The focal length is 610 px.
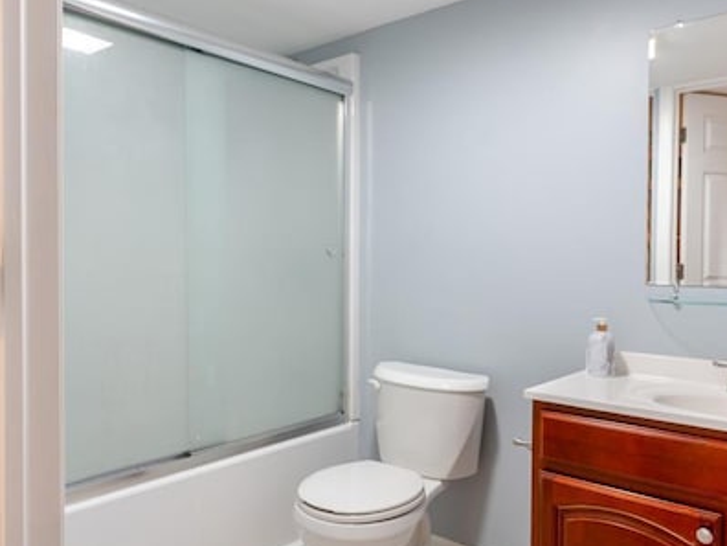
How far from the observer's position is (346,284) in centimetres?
271

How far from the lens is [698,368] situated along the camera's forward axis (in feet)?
6.11

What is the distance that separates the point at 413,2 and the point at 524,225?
964mm

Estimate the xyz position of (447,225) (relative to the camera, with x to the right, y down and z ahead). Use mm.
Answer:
(327, -187, 2420)

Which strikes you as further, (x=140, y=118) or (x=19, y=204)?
(x=140, y=118)

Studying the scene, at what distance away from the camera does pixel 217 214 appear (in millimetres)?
2224

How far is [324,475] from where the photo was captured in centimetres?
205

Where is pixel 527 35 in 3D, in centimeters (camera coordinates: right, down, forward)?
(58, -84, 221)

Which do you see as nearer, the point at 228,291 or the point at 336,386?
the point at 228,291

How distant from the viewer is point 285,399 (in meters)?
2.48

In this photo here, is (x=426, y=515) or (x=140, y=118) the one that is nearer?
(x=140, y=118)

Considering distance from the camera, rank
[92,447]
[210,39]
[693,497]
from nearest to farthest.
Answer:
[693,497] < [92,447] < [210,39]

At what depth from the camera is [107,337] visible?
1865mm

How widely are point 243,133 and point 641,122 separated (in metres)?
1.39

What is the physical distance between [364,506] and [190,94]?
149 cm

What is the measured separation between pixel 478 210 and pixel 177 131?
3.73 feet

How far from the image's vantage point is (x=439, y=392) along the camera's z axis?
221 centimetres

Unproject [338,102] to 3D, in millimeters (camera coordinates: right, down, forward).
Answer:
(-113, -754, 2705)

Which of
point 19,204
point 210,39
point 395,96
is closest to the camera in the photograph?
point 19,204

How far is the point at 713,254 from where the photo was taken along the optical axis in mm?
1877

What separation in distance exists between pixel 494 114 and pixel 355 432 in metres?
1.46

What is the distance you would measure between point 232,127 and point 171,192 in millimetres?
391

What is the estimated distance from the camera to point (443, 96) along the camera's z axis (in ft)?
7.96
